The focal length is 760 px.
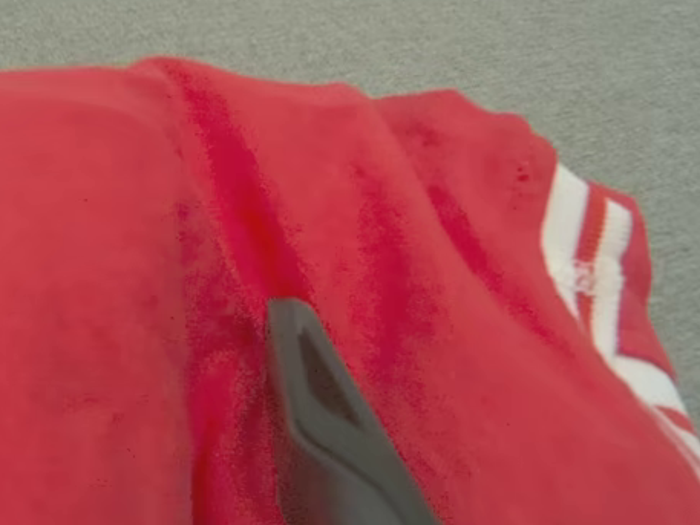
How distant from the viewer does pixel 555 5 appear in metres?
0.330

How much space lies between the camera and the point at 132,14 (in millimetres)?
279

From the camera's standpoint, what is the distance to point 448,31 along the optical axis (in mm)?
300

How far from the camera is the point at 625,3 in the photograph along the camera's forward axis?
13.39 inches

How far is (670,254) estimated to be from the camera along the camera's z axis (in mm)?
224

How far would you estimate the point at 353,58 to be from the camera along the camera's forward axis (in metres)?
0.274

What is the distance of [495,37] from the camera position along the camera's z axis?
11.82 inches
